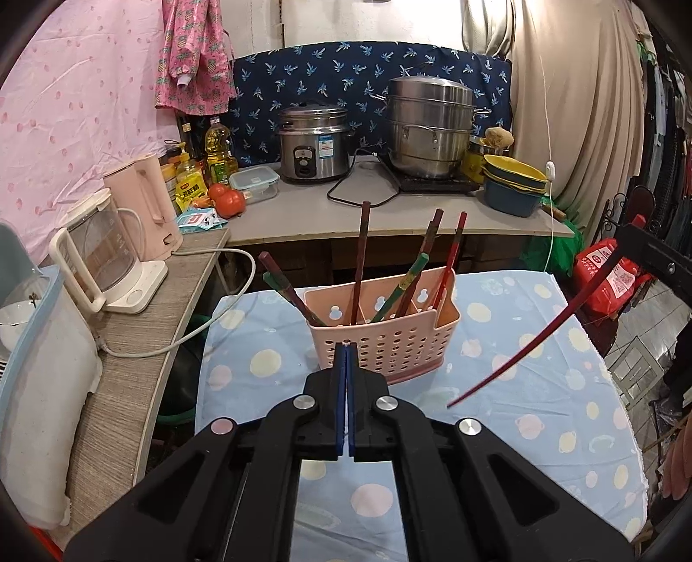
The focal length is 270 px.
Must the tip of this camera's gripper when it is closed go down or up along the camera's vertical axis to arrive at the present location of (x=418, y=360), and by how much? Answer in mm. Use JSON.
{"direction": "down", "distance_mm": 74}

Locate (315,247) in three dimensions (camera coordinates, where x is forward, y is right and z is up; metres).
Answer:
(0.770, -0.089, 0.095)

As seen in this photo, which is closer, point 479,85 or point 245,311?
point 245,311

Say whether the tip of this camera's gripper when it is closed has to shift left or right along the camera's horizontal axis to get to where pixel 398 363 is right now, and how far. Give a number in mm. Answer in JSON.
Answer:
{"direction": "right", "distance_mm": 66}

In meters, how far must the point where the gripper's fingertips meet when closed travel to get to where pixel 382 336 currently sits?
0.159

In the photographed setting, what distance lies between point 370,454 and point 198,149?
103.2 cm

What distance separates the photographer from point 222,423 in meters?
0.064

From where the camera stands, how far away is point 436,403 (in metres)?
0.325

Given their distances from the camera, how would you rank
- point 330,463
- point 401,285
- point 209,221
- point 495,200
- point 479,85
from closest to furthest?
point 401,285, point 330,463, point 209,221, point 495,200, point 479,85

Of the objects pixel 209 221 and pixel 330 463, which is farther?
pixel 209 221

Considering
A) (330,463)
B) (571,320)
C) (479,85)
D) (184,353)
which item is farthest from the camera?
(479,85)

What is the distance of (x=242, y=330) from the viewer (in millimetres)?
435

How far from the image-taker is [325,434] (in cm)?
6.7

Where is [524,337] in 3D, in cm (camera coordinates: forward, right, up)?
(39.0, 31.8, -10.3)

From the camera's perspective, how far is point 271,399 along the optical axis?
0.342 meters

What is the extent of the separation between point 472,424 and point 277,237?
59.7cm

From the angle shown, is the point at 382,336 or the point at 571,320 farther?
the point at 571,320

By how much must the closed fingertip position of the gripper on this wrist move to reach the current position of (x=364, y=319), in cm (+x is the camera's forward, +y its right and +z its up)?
(20.2, 2.3, -1.5)

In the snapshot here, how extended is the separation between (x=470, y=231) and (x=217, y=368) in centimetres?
64.4

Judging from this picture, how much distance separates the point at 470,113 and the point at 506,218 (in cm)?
34.0

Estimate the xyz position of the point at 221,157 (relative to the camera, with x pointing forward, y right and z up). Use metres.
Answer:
(0.779, -0.435, 0.426)

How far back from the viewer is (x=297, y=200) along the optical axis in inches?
29.66

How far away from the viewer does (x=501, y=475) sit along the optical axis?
0.046m

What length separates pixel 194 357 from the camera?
567 mm

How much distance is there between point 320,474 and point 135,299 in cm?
42.4

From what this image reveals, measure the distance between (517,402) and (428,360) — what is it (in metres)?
0.160

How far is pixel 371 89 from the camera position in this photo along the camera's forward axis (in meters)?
0.850
